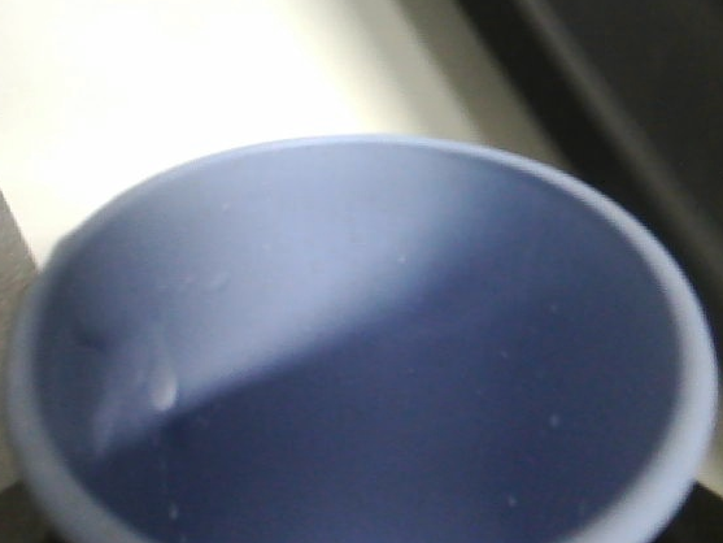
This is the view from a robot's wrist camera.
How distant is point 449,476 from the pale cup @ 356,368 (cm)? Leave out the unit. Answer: 2.8
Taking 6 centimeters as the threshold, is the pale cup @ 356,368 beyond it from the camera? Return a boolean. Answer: True
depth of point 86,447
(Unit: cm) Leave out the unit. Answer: 8.3
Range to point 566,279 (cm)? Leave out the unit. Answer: 9.9
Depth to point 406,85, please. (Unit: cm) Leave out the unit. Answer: 31.0
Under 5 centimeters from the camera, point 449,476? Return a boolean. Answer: False
